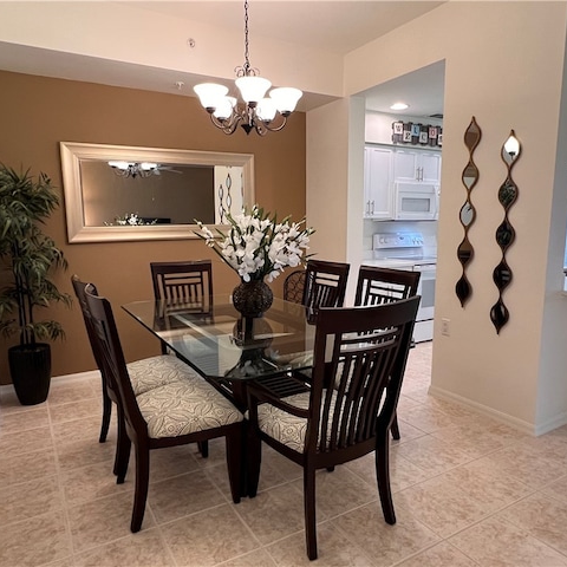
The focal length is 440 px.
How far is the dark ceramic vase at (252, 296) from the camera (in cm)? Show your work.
Endpoints: (231, 298), (273, 298)
Real size ≈ 24.4 cm
Apparent size = 273 − 231 = 42 px
Distance from the camera = focal length × real size ÷ apparent size = 440 × 24.4 ÷ 42 = 255.6 cm
